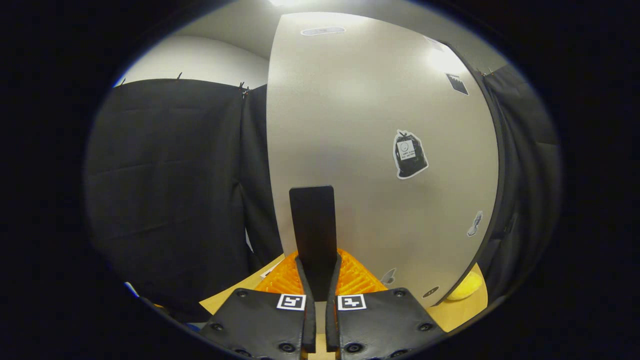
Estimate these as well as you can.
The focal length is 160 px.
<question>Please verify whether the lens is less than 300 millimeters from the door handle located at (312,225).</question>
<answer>yes</answer>
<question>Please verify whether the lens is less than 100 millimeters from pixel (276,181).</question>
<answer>no</answer>
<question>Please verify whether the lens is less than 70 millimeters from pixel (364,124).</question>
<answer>no</answer>
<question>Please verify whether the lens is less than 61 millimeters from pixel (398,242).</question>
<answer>no</answer>
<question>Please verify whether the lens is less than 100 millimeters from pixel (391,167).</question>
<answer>no</answer>
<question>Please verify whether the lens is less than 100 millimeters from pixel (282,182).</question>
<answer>no</answer>
